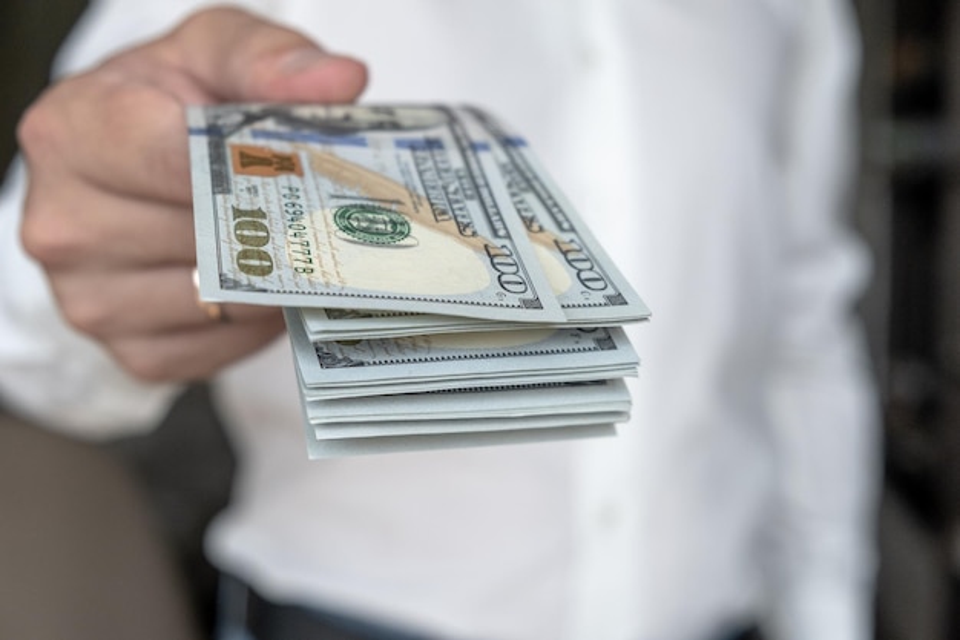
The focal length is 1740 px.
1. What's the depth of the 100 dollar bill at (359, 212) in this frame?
33.9 cm
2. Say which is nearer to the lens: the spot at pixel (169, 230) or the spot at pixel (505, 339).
The spot at pixel (505, 339)
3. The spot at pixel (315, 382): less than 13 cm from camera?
No
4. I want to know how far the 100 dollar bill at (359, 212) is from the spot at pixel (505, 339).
4.1 cm
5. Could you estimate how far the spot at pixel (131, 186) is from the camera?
37.3 cm
